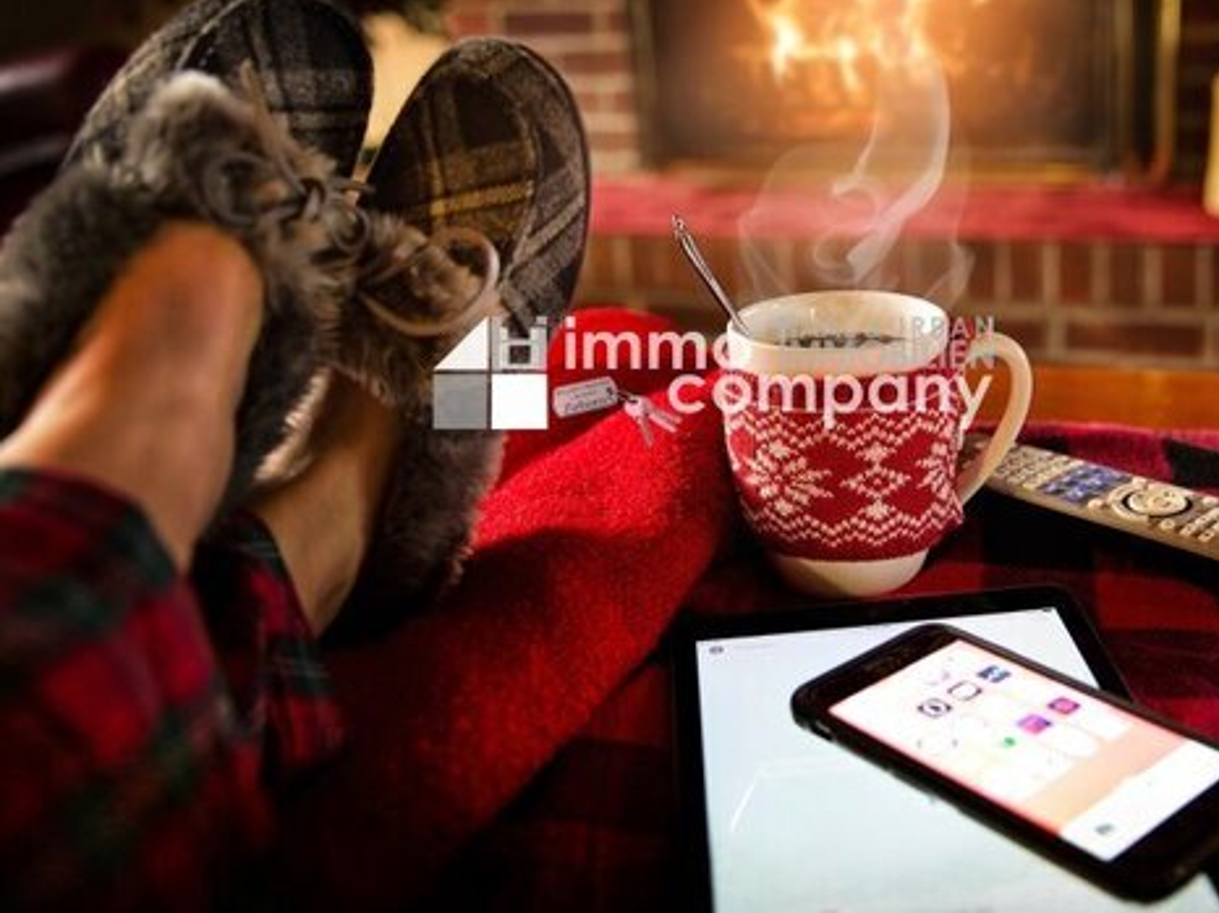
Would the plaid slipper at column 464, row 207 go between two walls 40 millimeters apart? no
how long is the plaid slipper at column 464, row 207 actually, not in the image roughly 228 millimeters
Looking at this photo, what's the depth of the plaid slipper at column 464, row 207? roughly 871 millimeters
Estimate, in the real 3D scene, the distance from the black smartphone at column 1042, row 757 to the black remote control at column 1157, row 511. roughly 185 millimeters
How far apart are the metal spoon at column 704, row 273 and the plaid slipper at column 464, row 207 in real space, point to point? roughly 108 millimeters
